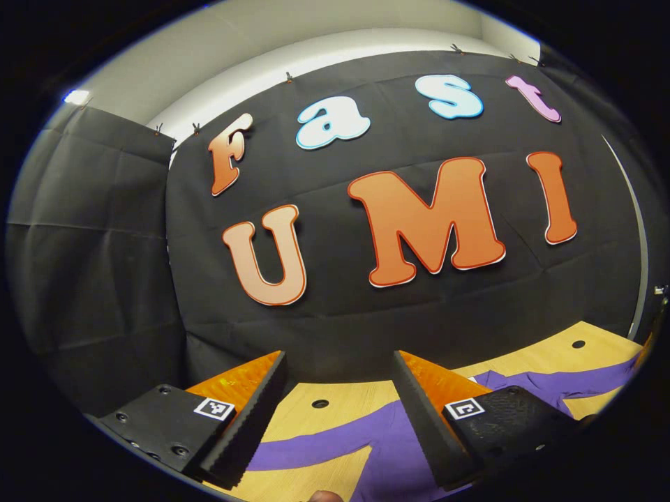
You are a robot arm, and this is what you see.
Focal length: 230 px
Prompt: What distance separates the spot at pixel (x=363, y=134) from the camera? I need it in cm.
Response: About 59.9cm from the camera.

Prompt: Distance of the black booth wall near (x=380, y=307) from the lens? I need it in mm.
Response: It's 602mm away.

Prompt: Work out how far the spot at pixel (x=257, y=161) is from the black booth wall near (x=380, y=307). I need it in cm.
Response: ~70.3cm

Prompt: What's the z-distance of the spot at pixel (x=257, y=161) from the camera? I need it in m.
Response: The depth is 0.730m.

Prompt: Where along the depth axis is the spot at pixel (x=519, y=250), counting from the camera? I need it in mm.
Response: It's roughly 464mm from the lens.

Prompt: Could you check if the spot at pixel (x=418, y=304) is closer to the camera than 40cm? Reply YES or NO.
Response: NO

